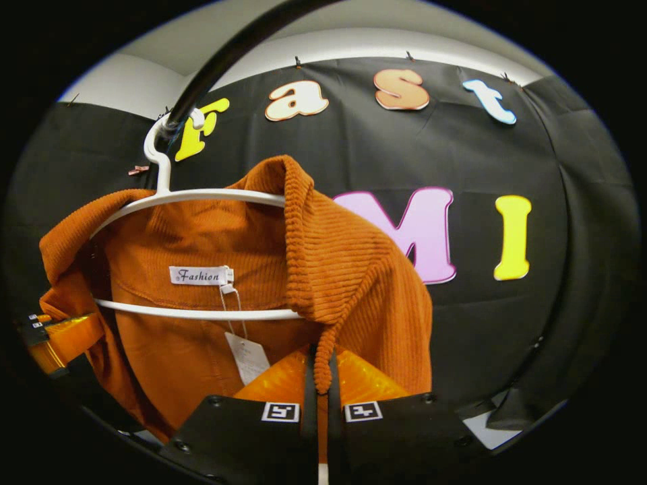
Is point (145, 223) more distant from the camera than 10 inches?
Nope
Is point (269, 393) more distant from the camera than 2 inches?
Yep
Is the paper tag at pixel (245, 356) more distant from the camera than 2.7 inches?
Yep
Is point (164, 200) more distant from the camera than 2.6 inches?
Yep
